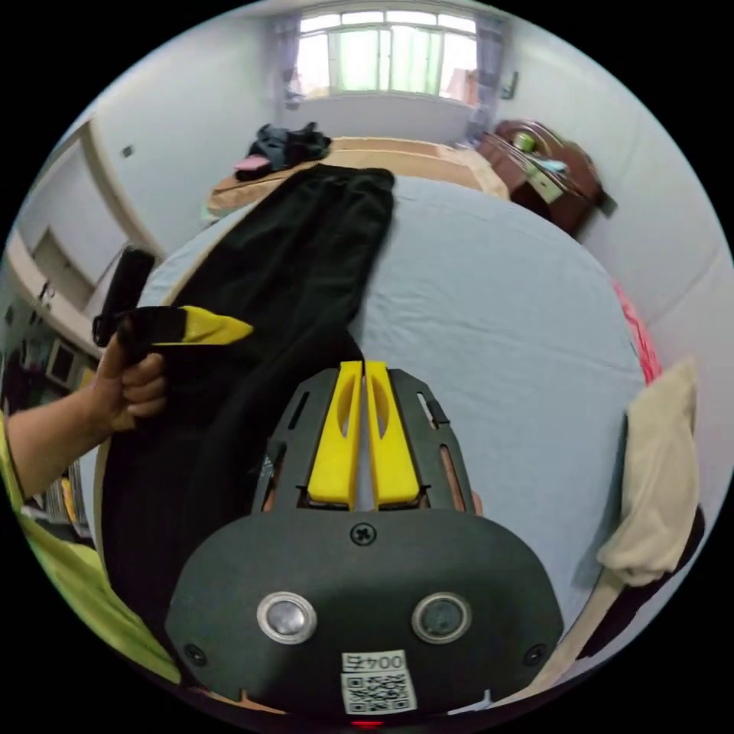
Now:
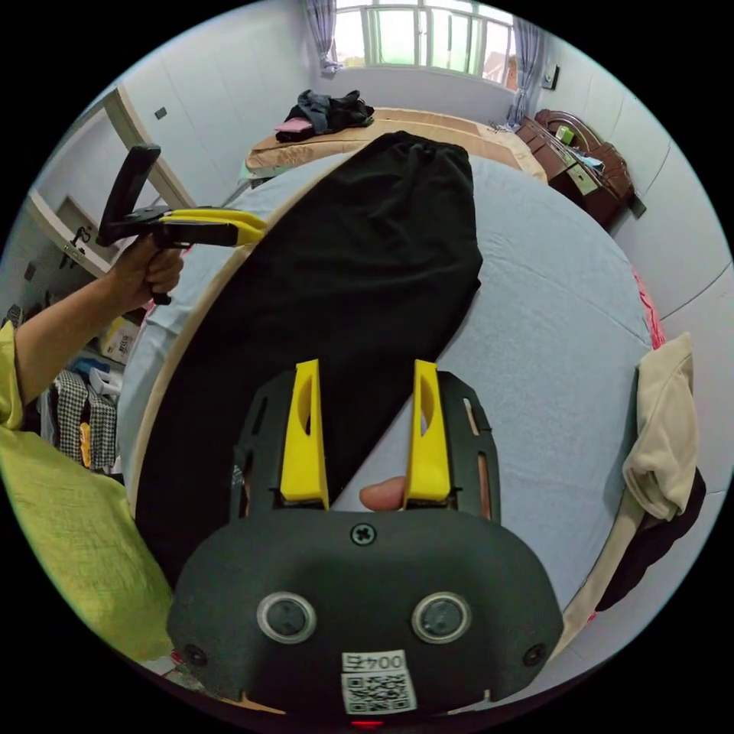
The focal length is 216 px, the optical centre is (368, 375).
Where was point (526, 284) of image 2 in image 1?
[456, 348]
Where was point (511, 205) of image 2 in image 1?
[446, 231]
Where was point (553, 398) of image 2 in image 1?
[489, 512]
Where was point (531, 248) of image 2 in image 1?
[470, 289]
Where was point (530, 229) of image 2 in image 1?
[470, 260]
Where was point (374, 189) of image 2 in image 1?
[265, 248]
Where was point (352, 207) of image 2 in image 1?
[238, 277]
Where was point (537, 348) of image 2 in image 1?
[466, 447]
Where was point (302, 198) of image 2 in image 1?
[193, 273]
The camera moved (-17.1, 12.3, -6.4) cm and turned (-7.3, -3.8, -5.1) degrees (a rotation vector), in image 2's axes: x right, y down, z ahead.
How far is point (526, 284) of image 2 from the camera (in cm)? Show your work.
Match in image 1: (456, 348)
Lens distortion: too large to triangulate
Depth by eye ~ 35.5 cm
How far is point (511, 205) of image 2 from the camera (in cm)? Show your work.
Match in image 1: (446, 231)
Lens distortion: too large to triangulate
Depth by eye ~ 42.3 cm
